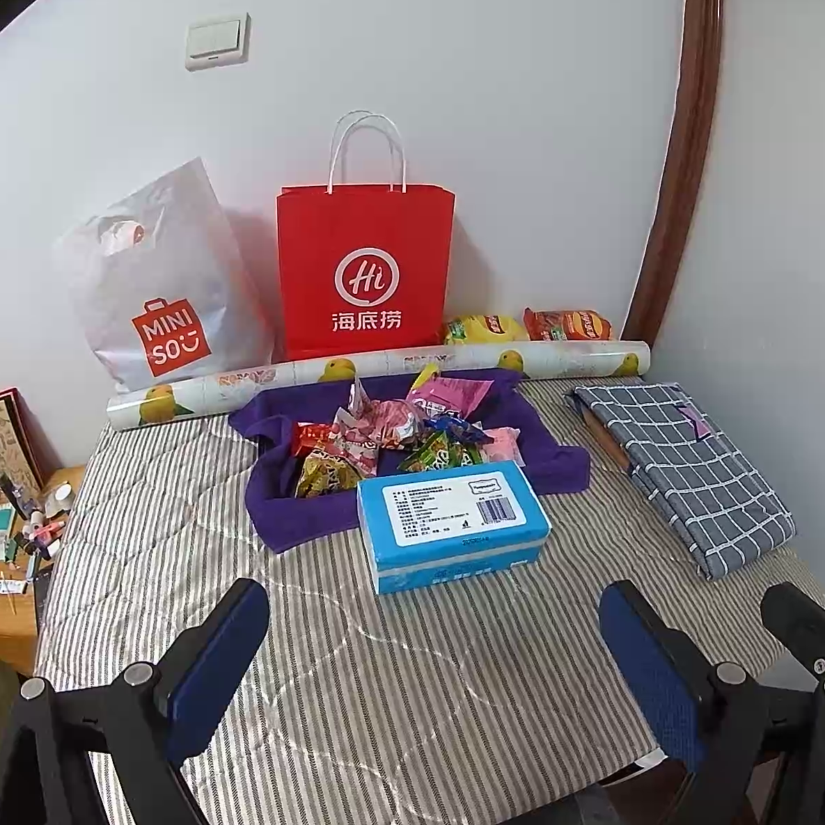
Give the pixel coordinates of a blue tissue pack. (452, 521)
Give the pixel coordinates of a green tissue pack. There isn't a green tissue pack in this view.
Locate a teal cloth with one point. I don't see the teal cloth anywhere in the frame.
Find a folded checked cloth and give the pixel. (684, 461)
Give a pixel on a white Miniso bag, and its distance along the optical axis in inches. (162, 287), 15.8 in
Compute the depth of the red paper bag in camera coordinates. Reply in plain English. It's 19.9 in away.
